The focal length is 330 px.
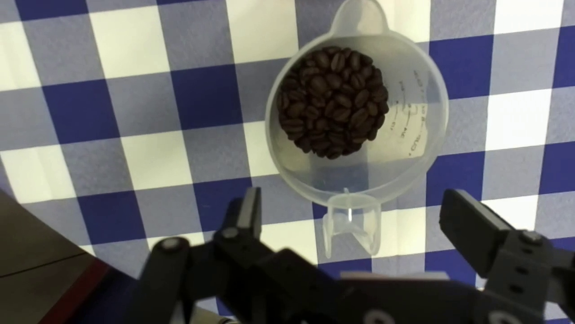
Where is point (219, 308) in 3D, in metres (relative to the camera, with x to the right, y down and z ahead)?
(-0.059, 0.126, 0.286)

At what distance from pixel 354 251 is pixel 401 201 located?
0.06 meters

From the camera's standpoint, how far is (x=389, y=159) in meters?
0.25

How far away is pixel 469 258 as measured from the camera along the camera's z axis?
0.14 meters

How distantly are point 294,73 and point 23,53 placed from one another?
17.8 centimetres

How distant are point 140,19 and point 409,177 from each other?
0.22m

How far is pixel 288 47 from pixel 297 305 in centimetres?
18.1

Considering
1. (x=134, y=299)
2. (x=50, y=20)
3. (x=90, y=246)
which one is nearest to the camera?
(x=134, y=299)

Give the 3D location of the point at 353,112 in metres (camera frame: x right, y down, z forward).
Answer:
(0.041, -0.031, 0.206)

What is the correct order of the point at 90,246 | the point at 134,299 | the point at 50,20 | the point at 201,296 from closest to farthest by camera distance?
the point at 134,299 → the point at 201,296 → the point at 50,20 → the point at 90,246

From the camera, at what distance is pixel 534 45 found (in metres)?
0.23

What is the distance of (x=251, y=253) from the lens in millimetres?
105

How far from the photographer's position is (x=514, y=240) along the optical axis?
11.6cm

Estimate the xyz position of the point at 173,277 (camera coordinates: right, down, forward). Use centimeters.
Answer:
(-3.2, 3.2, 9.2)

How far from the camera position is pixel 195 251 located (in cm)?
11.1

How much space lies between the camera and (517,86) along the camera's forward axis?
0.24m

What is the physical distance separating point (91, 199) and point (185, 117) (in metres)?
0.10

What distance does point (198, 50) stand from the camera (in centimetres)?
22.1

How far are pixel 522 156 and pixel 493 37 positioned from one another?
94 mm

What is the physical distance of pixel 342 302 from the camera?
78 millimetres

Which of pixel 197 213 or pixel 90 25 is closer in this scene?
pixel 90 25

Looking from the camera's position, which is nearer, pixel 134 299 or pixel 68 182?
pixel 134 299

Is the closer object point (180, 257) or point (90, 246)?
point (180, 257)
